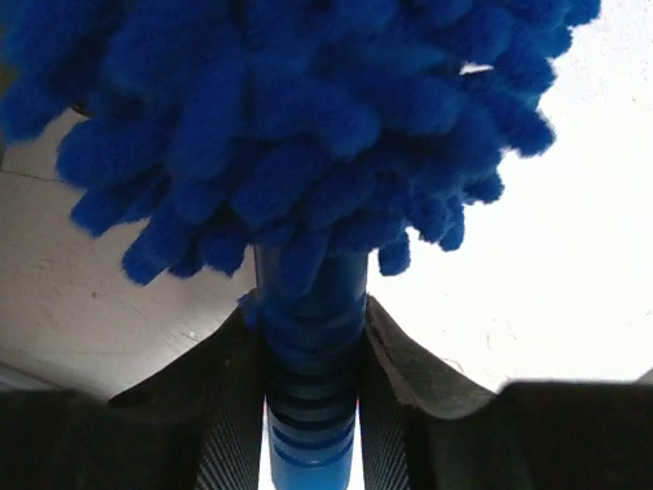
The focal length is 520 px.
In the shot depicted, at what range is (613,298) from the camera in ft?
0.56

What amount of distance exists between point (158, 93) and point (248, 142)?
0.01 meters

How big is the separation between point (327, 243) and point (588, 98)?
10.8cm

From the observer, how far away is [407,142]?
0.233 feet

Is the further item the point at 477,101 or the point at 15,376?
the point at 15,376

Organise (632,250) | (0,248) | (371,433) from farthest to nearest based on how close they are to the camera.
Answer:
1. (632,250)
2. (0,248)
3. (371,433)

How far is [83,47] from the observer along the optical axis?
0.221ft

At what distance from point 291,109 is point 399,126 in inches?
0.57

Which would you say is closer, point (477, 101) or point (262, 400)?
point (477, 101)

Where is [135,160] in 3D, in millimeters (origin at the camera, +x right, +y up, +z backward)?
(-26, 12, -70)

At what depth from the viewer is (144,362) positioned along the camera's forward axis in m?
0.16

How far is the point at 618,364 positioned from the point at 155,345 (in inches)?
6.10

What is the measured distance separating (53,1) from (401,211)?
55 mm

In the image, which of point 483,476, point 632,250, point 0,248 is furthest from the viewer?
point 632,250

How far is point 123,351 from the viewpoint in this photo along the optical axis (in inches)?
6.05

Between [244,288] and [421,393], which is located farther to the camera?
[244,288]

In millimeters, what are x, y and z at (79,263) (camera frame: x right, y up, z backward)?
(-70, -5, -143)

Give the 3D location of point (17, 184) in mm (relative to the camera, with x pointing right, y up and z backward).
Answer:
(-82, 16, -135)

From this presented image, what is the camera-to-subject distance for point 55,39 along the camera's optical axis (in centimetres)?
6.6

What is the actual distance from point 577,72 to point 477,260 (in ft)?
0.20

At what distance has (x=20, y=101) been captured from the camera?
6.8cm

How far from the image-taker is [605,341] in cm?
17.5

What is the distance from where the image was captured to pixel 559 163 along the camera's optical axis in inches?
5.99
